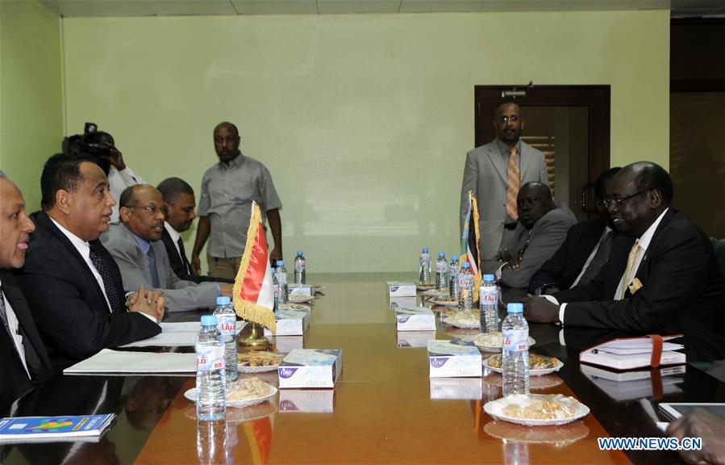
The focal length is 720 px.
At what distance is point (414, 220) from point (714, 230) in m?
3.37

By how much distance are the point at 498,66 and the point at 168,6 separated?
3.23 m

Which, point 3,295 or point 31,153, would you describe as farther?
point 31,153

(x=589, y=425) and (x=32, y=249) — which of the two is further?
(x=32, y=249)

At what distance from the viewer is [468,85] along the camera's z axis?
711 cm

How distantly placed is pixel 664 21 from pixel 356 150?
3.30 meters

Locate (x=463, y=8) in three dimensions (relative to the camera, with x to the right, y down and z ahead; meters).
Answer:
(0.97, -2.16, 6.93)

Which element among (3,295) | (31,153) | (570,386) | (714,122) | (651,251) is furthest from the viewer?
(714,122)

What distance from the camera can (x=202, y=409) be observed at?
5.25 feet

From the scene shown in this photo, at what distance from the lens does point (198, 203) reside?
6.91 m

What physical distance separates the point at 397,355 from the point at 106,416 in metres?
0.97

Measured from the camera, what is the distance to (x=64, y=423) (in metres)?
1.52

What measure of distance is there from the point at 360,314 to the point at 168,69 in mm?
4769

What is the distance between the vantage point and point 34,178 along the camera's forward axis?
644cm

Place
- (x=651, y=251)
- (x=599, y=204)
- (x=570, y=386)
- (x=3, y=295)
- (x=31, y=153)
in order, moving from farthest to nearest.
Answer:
(x=31, y=153) → (x=599, y=204) → (x=651, y=251) → (x=3, y=295) → (x=570, y=386)

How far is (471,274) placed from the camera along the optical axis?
3.26 metres

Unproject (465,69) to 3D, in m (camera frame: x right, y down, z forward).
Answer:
(1.02, -1.62, 7.10)

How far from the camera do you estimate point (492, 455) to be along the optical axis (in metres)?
1.34

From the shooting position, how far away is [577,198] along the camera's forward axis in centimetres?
727

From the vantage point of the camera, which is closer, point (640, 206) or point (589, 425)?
point (589, 425)

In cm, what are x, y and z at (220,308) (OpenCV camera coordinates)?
(-42, 23, 213)

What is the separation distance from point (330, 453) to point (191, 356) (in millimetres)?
981

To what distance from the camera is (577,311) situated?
9.06ft
